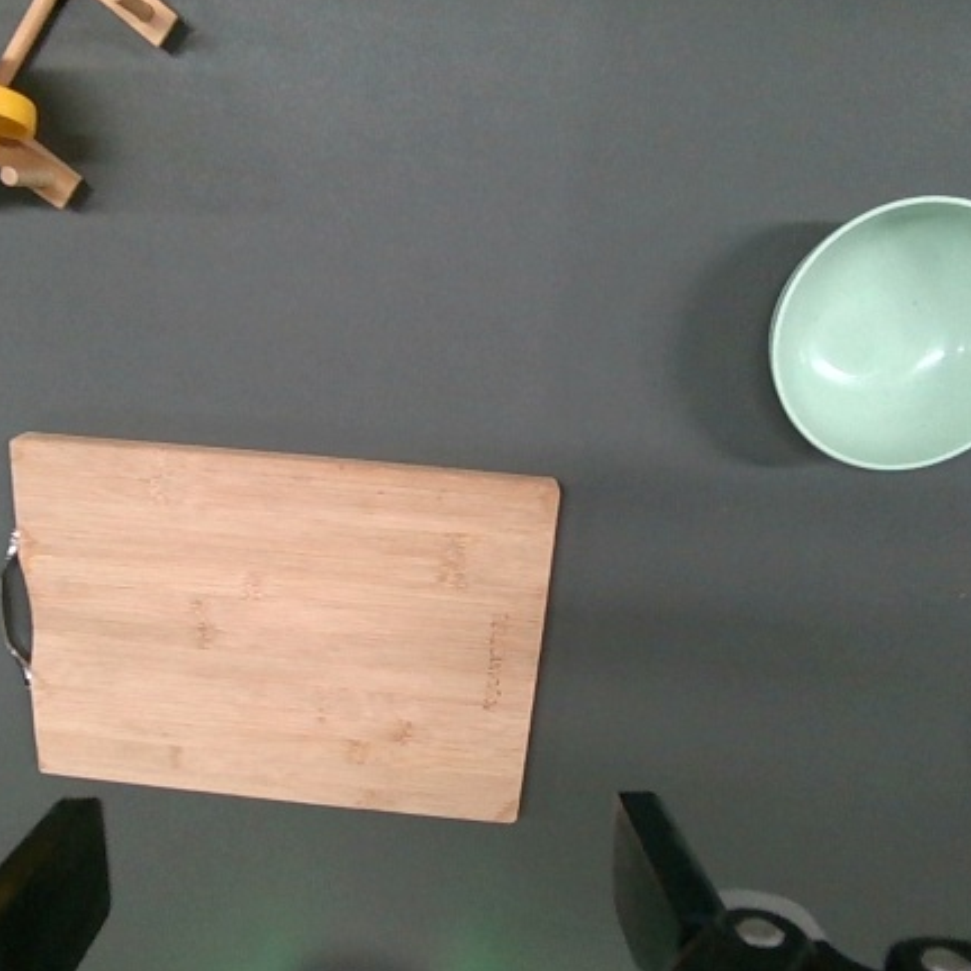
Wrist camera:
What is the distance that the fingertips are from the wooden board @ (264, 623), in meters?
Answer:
0.393 meters away.
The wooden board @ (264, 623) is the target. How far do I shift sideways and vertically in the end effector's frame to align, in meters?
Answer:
It's 0.087 meters left and 0.035 meters down in the gripper's frame.
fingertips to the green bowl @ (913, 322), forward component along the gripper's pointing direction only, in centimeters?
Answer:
Looks like 31.4 centimeters.
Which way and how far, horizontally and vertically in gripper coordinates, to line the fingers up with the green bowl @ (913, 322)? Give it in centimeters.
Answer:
To center the green bowl @ (913, 322) on the tool axis, the gripper moves 27.6 centimeters right and 14.2 centimeters up.
